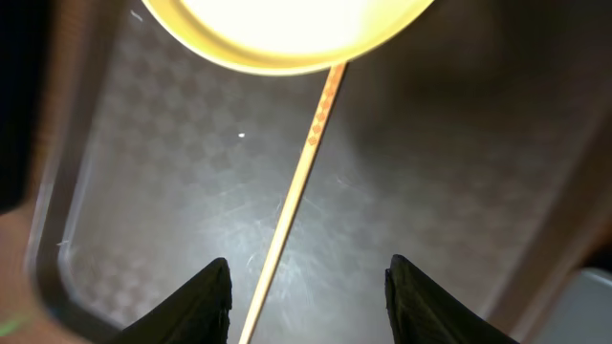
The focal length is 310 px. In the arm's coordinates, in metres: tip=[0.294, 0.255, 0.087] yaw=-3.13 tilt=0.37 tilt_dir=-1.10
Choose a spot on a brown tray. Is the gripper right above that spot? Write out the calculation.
Brown tray: at (459, 192)
Spot straight below the gripper: (330, 213)
Error right in the image: about 0.072 m
Error up in the image: about 0.015 m
Image right, in the arm's axes = (cos(yaw), sin(yaw)) = (cos(-3.13), sin(-3.13)) = (-1.000, -0.012)
Image up, in the arm's axes = (-sin(yaw), cos(yaw)) = (0.012, -1.000)
Move = error right * image right + error up * image up = 0.072 * (-1.000, -0.012) + 0.015 * (0.012, -1.000) = (-0.072, -0.016) m
Goal = tip + move = (0.294, 0.255) + (-0.072, -0.016) = (0.222, 0.239) m
Distance to move = sqrt((-0.072)^2 + (-0.016)^2) = 0.074 m
Lined up (within 0.02 m)? 0.074 >= 0.02, so no
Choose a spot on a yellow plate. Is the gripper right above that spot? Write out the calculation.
Yellow plate: at (278, 30)
Spot straight below the gripper: (330, 213)
Error right in the image: about -0.030 m
Error up in the image: about 0.106 m
Image right, in the arm's axes = (cos(yaw), sin(yaw)) = (cos(-3.13), sin(-3.13)) = (-1.000, -0.012)
Image up, in the arm's axes = (-sin(yaw), cos(yaw)) = (0.012, -1.000)
Move = error right * image right + error up * image up = -0.030 * (-1.000, -0.012) + 0.106 * (0.012, -1.000) = (0.031, -0.106) m
Goal = tip + move = (0.294, 0.255) + (0.031, -0.106) = (0.325, 0.149) m
Distance to move = sqrt(0.031^2 + (-0.106)^2) = 0.110 m
Lined up (within 0.02 m)? 0.110 >= 0.02, so no
